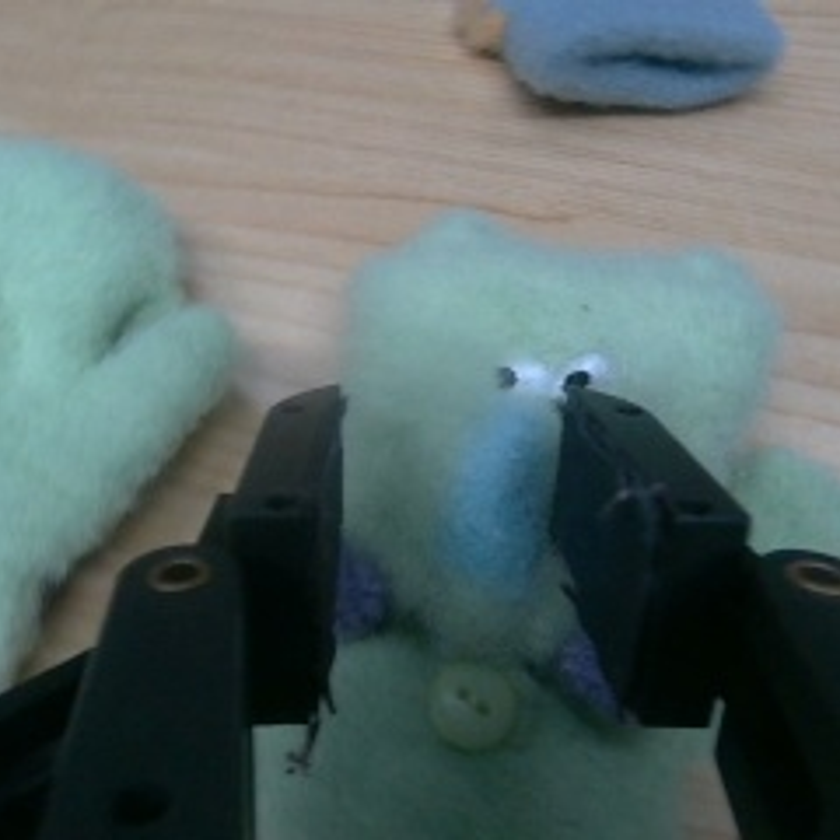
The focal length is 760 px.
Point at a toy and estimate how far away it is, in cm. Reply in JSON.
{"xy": [610, 54], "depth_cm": 16.5}
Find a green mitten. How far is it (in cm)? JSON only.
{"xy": [5, 376], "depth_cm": 12.6}
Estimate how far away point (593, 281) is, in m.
0.102
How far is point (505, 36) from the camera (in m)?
0.182
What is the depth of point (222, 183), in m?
0.174
